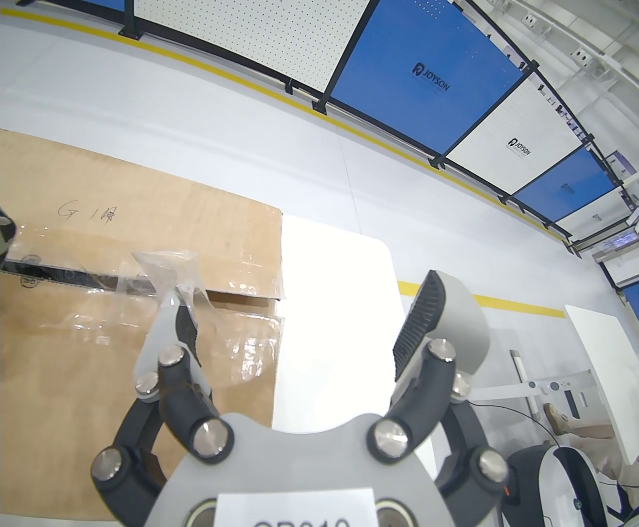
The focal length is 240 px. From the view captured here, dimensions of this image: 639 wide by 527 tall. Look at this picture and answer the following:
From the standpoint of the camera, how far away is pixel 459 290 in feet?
0.299

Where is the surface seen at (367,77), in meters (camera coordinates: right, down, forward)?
(0.488, -1.626, 1.860)

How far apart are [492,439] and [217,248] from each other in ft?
5.379

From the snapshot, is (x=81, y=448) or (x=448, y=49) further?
(x=448, y=49)

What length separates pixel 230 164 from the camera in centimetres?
129.0

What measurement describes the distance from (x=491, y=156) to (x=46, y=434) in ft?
11.898

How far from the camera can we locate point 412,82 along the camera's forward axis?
1902 millimetres

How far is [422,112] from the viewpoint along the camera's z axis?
2.134 m

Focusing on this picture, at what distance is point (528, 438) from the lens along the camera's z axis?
50.01 inches

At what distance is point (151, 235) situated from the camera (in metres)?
0.172

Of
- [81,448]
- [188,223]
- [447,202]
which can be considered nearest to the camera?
[81,448]

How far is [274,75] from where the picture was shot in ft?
5.974

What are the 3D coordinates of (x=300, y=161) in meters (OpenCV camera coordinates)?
(-0.058, -0.729, 1.567)

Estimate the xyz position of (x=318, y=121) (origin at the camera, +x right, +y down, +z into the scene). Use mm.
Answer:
(84, -1257, 1931)

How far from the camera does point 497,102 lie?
6.687ft

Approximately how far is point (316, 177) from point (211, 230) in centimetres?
149.4

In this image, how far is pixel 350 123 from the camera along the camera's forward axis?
7.113ft

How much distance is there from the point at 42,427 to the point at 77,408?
0.057ft

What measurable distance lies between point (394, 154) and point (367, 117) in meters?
0.434

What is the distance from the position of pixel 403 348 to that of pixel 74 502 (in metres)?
0.176

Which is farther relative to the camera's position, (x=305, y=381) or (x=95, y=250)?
(x=305, y=381)

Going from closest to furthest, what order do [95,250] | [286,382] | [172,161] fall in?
[95,250], [286,382], [172,161]

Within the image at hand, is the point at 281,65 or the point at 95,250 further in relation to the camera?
the point at 281,65
